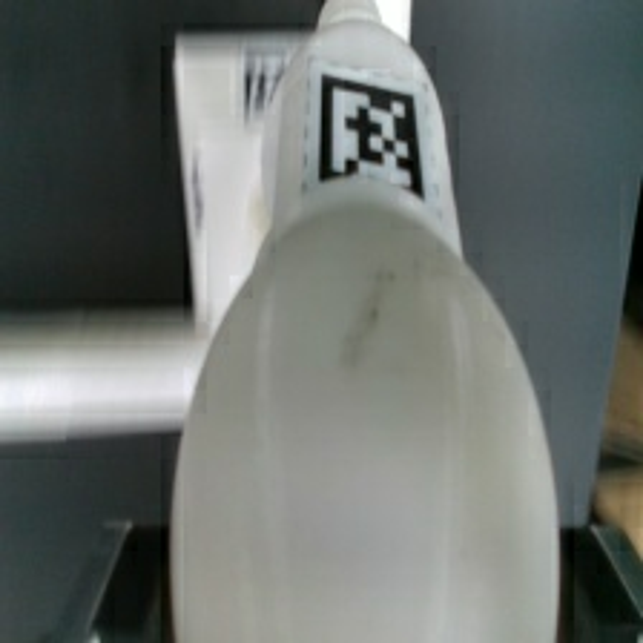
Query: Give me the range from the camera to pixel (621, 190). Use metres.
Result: 0.280m from the camera.
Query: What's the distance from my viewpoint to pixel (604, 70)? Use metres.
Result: Around 0.263m.
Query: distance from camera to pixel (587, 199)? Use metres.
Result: Close to 0.278m.
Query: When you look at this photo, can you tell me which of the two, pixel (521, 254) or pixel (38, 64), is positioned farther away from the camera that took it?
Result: Pixel (521, 254) lies farther out.
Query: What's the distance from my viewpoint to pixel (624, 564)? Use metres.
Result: 0.073m.
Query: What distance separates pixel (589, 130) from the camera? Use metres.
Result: About 0.269m from the camera.
